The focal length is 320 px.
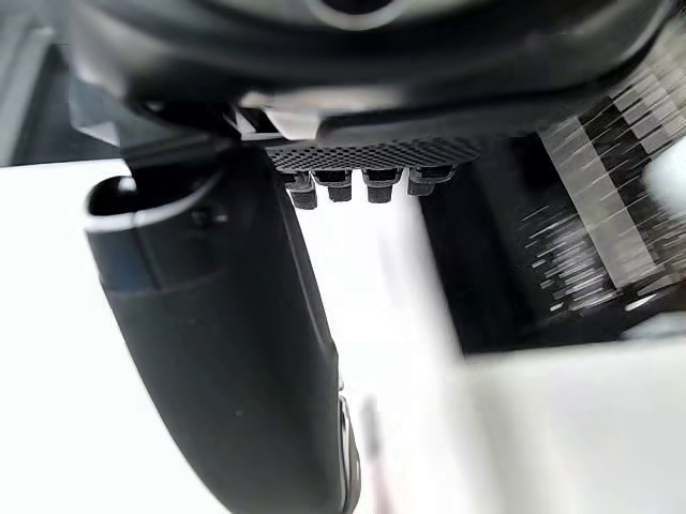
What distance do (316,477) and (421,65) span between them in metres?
0.087

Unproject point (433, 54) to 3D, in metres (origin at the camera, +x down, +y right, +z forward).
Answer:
(-0.026, 0.011, 0.041)

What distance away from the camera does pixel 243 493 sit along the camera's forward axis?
0.072m

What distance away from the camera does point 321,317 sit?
0.243 ft

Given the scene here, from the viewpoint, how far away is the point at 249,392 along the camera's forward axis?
61 mm

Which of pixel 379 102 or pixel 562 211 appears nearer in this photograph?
pixel 379 102

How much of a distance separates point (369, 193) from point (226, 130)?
97 mm

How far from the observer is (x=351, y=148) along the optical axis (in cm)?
7.6

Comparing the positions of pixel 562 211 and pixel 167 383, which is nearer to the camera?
pixel 167 383

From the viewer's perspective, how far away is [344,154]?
0.080 meters

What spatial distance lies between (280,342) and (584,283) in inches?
13.03

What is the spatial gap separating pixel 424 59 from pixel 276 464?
8.0cm

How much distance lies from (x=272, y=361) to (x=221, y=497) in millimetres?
38

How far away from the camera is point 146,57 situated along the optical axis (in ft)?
0.136

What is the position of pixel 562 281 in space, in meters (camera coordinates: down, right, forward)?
(0.019, 0.198, 0.299)

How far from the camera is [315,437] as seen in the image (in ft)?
0.241

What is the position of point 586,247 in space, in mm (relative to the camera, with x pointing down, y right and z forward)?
(-13, 233, 315)

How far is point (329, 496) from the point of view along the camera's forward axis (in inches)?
3.29

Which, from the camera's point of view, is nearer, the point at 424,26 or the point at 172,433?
the point at 424,26

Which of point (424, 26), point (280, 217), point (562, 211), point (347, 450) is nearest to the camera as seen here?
point (424, 26)

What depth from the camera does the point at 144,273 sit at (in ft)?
0.157

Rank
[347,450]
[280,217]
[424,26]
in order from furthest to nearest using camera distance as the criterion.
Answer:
[347,450] → [280,217] → [424,26]
